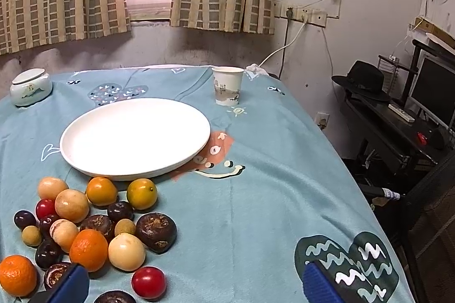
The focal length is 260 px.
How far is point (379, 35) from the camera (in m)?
0.97
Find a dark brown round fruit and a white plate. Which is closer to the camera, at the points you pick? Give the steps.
Dark brown round fruit: pixel (154, 229), depth ~ 27.2 cm
White plate: pixel (134, 138), depth ~ 44.3 cm
Depths: 27.2 < 44.3
Answer: dark brown round fruit
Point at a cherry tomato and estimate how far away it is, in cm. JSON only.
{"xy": [148, 282], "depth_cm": 22.4}
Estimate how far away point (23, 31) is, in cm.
93.6
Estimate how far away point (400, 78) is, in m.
1.05
